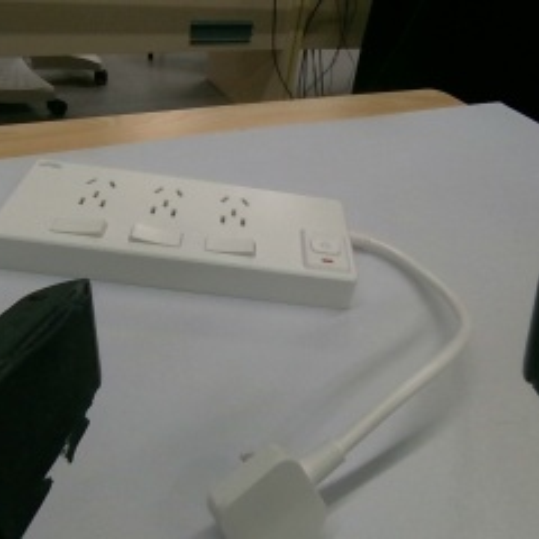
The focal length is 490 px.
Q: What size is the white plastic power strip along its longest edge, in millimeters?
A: About 210 millimetres.
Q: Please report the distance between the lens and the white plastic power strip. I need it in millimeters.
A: About 284 millimetres.
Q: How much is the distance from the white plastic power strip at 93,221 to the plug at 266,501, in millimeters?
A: About 186 millimetres.
